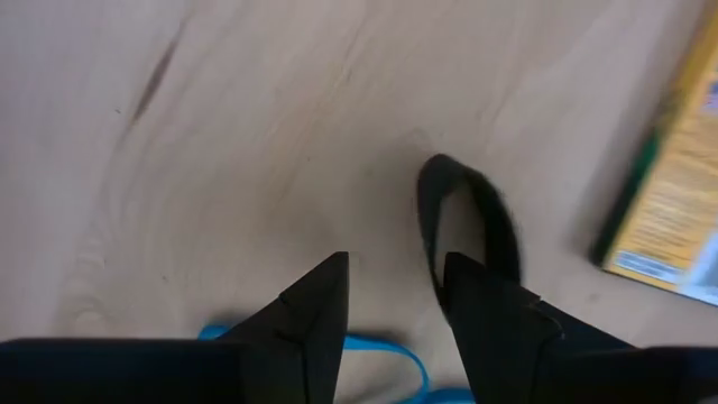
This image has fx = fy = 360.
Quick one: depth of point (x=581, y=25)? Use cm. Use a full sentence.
The distance between the lens and point (x=581, y=25) is 10.4 centimetres.
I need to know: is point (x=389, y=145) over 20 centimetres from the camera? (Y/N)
N
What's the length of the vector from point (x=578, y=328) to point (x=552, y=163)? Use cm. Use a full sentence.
The actual distance between point (x=578, y=328) and point (x=552, y=163) is close to 6.5 centimetres.
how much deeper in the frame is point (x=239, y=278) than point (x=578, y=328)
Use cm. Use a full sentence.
Measured from the camera, point (x=239, y=278) sits behind point (x=578, y=328) by 4.8 centimetres.
